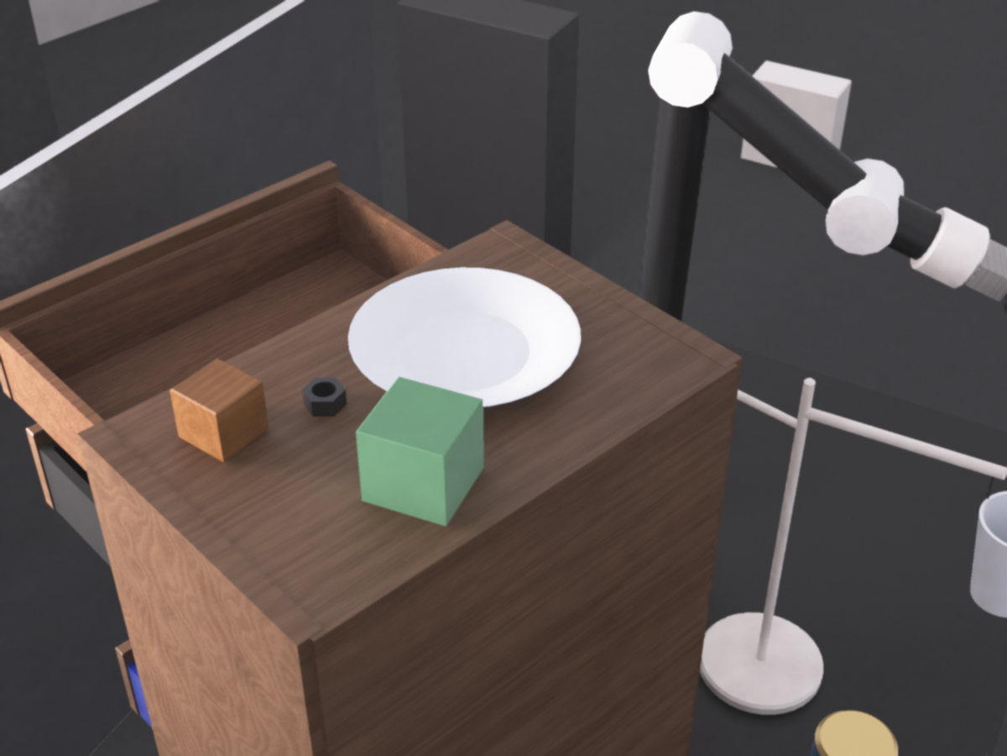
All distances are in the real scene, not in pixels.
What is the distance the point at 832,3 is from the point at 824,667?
11.609ft

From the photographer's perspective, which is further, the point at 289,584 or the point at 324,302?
the point at 324,302

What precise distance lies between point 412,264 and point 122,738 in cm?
58.2

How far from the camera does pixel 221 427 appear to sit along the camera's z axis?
892mm

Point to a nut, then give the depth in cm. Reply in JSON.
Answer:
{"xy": [324, 396], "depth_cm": 96.0}

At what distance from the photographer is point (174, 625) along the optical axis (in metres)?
0.954

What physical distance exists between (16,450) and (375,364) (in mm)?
734

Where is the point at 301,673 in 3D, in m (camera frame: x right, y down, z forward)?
(-0.117, 0.170, 0.803)

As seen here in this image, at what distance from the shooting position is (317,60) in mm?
1823

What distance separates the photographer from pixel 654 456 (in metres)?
0.965

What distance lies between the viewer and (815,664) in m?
1.448

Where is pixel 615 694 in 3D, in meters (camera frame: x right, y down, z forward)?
(0.089, 0.251, 1.105)

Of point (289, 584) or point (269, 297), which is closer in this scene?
point (289, 584)

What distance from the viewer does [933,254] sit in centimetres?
136.7

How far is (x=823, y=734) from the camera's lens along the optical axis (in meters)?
1.263

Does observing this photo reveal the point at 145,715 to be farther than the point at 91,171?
No

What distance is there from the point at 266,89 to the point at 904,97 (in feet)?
9.095

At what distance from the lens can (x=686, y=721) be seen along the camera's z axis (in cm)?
123.5
